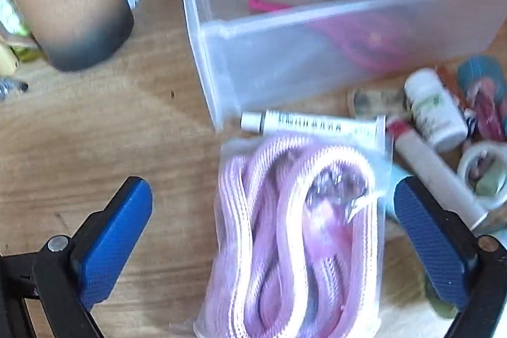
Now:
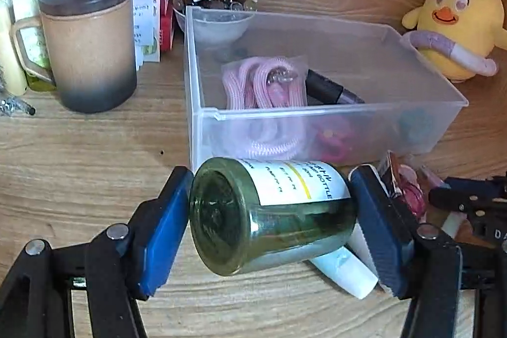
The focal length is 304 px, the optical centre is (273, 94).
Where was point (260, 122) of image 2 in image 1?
[281, 32]
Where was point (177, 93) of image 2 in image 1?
[182, 21]
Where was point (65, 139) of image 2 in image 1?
[62, 107]
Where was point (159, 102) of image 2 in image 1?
[162, 36]
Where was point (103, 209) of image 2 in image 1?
[113, 180]
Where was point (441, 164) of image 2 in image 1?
[499, 64]
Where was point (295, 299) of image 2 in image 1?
hidden
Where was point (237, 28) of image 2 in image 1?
out of view
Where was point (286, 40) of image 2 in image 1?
out of view
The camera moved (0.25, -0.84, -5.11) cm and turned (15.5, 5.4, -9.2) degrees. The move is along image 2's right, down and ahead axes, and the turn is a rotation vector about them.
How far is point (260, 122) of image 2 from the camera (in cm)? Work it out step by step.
In image 1: (281, 32)
Lens distortion: small
Without the rotation = (281, 32) rotated by (-15.5, -5.4, 9.2) degrees = (255, 115)
Disparity in y = 115 - 122 = -7 px, too small to triangulate
Depth by eye ≈ 19.4 cm
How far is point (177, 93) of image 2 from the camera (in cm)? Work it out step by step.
In image 1: (182, 21)
Lens distortion: small
Without the rotation = (182, 21) rotated by (-15.5, -5.4, 9.2) degrees = (160, 88)
Disparity in x = 160 - 177 = -17 px
Pixels from centre = 160 - 273 = -113 px
Depth = (focal length * move right - pixels from centre * move ahead) / disparity = (304 * 0.25 - (-113) * (-5.11)) / (-17) = (76 - 577.43) / (-17) = -501.43 / (-17) = 29.5 cm
